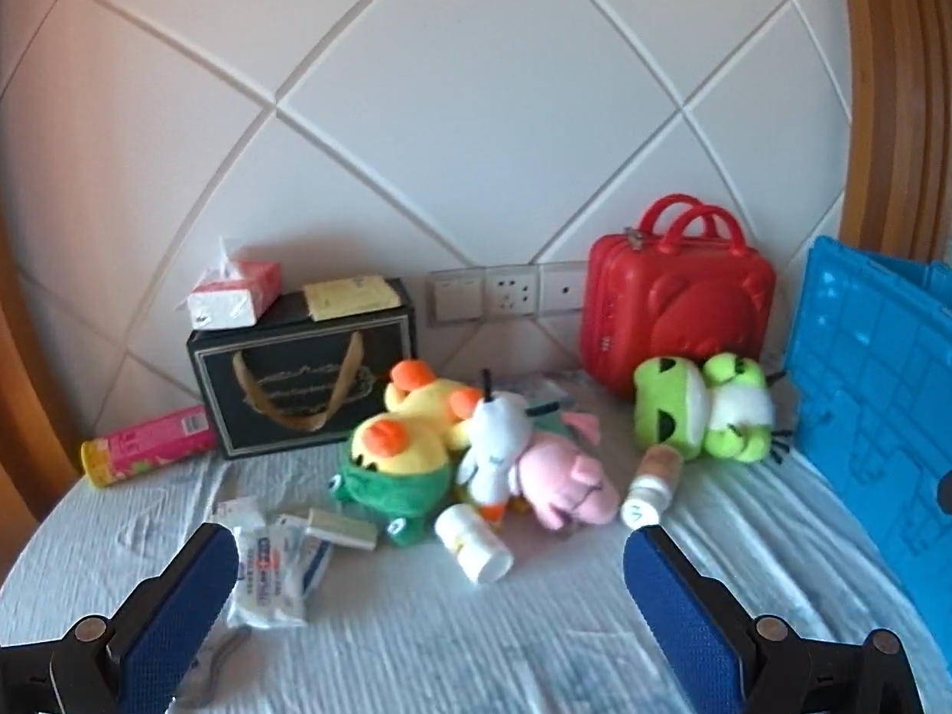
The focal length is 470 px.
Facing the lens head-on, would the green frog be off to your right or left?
left
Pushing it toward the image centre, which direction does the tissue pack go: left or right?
right
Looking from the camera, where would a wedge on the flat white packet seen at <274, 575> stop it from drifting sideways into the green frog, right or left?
right
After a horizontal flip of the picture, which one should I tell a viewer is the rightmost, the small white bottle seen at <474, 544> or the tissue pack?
the tissue pack
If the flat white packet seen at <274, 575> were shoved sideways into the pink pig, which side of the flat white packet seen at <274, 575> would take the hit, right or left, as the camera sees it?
right
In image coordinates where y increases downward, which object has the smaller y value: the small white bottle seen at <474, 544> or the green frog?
the green frog
